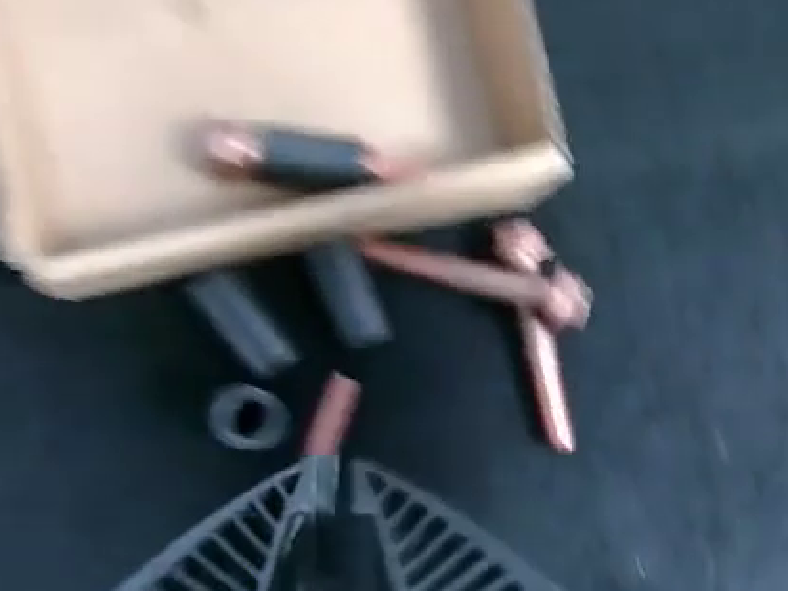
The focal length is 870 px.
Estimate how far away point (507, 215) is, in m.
0.291
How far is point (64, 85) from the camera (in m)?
0.256
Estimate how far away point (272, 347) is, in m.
0.263
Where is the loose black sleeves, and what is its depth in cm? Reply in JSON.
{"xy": [240, 320], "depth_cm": 26.1}
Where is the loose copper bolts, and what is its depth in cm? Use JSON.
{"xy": [546, 370], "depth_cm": 28.5}
